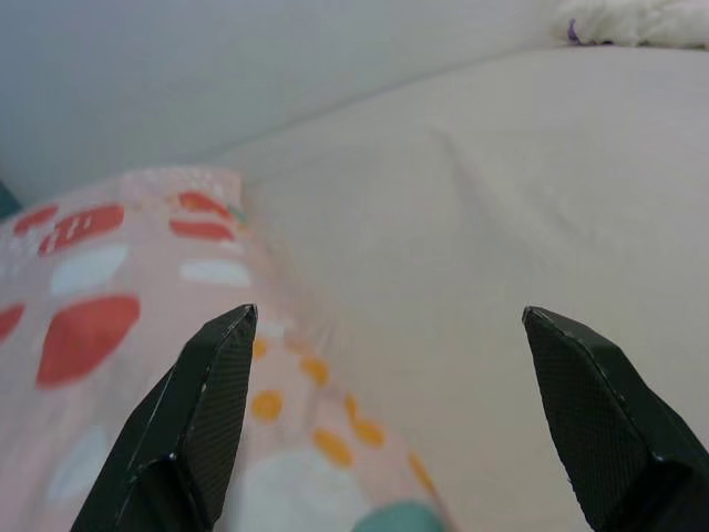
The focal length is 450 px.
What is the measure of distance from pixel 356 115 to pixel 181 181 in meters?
0.417

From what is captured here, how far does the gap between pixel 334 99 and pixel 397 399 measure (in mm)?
768

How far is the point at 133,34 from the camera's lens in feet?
2.603

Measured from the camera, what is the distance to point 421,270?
1.314 feet

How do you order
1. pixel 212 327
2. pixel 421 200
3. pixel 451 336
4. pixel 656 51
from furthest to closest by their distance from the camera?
1. pixel 656 51
2. pixel 421 200
3. pixel 451 336
4. pixel 212 327

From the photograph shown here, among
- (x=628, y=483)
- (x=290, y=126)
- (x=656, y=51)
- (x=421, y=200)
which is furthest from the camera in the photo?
(x=290, y=126)

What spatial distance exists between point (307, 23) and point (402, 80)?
0.742 ft

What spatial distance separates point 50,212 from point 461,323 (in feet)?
1.360

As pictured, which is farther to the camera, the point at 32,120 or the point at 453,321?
the point at 32,120

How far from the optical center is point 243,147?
2.883 feet

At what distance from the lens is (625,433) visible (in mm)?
72

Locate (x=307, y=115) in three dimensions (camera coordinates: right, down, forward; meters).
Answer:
(-0.095, -0.300, 0.923)

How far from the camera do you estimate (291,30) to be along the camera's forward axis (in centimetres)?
84.6

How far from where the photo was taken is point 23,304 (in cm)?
29.4

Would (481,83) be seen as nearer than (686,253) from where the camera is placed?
No

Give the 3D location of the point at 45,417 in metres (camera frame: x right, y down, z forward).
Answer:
(-0.124, 0.062, 0.182)

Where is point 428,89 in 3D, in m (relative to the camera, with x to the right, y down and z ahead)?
(0.142, -0.332, 0.864)

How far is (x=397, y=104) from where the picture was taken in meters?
0.829

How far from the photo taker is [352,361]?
319 mm

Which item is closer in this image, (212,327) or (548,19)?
(212,327)

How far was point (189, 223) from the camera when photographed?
0.404m

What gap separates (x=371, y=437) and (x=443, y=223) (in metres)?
0.309

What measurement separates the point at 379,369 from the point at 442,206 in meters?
0.240
